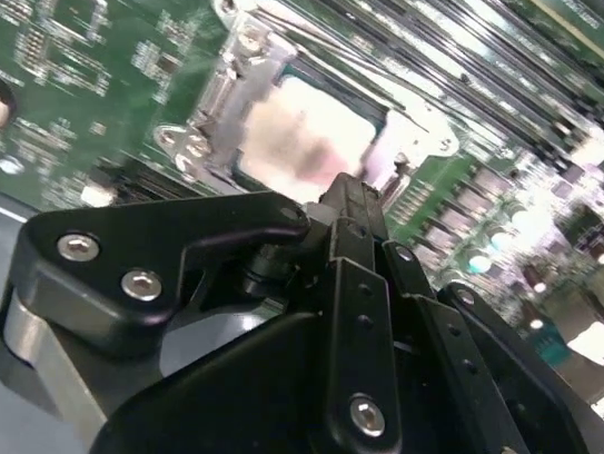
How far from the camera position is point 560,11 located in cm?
14.3

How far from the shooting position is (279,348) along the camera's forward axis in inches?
3.03

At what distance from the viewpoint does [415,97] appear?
0.530 ft

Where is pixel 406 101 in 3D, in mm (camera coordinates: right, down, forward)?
(39, -47, 163)

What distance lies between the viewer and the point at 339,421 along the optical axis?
6.0 cm

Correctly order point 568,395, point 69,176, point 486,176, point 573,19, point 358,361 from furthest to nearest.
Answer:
point 69,176 → point 486,176 → point 573,19 → point 568,395 → point 358,361

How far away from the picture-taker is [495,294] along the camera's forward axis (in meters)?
0.208

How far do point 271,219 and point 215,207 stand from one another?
0.55 inches

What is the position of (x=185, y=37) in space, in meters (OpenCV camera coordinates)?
(-0.042, -0.068, 0.158)

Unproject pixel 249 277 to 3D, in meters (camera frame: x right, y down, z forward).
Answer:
(-0.013, 0.012, 0.108)

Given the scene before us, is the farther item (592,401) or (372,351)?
(592,401)

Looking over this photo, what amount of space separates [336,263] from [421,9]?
0.100 meters

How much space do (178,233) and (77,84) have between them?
118 millimetres

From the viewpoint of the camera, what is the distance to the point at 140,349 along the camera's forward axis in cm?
7.0

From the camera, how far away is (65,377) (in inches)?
2.66

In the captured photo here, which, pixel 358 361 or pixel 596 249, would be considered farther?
pixel 596 249

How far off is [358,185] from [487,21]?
0.234 feet

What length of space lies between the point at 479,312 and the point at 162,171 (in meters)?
0.136

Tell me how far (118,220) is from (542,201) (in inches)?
6.62

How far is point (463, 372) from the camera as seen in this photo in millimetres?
80

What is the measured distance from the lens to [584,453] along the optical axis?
0.078 meters

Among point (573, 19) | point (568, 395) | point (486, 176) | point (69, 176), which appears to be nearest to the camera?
point (568, 395)
